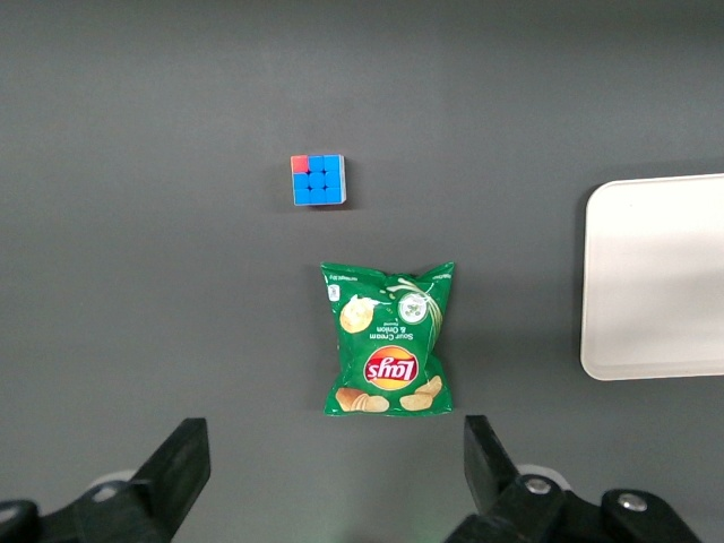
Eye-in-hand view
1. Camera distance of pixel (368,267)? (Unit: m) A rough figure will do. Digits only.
0.56
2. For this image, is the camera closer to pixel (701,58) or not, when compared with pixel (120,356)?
yes
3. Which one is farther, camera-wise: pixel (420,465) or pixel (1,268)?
pixel (420,465)
